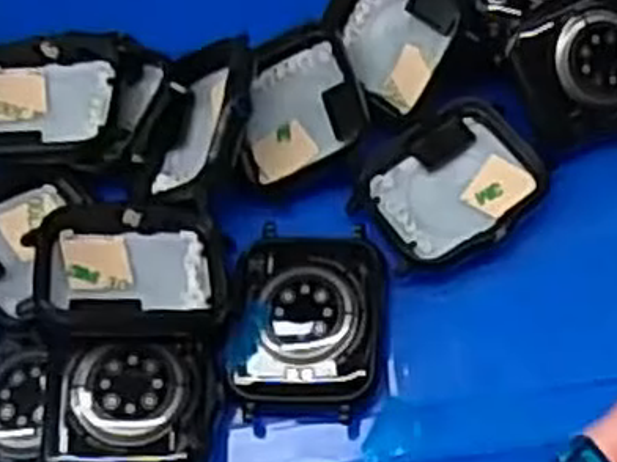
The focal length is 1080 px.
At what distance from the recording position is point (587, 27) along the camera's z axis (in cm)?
25.9

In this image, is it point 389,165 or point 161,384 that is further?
point 389,165

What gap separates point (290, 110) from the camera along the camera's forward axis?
0.947 feet

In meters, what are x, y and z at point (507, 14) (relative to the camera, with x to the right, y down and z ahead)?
(0.050, -0.054, 0.265)

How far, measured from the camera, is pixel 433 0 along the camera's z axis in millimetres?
277

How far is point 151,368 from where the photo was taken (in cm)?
25.1

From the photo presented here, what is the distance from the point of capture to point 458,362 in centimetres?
26.2

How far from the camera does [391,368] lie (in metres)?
0.261

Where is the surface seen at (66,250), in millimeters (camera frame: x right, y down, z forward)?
(-56, 4, 264)

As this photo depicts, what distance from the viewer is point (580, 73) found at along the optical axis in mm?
260

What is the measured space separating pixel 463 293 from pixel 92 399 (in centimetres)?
8.9

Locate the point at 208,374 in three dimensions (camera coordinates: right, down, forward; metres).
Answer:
(-0.022, 0.033, 0.255)

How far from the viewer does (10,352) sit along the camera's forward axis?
0.265m

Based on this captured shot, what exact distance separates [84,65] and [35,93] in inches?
0.58

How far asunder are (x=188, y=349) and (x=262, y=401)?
0.068 feet

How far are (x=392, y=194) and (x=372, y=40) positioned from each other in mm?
46

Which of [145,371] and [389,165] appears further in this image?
[389,165]

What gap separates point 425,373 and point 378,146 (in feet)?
0.188

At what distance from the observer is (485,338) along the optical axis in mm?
264

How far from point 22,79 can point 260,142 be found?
2.66 inches
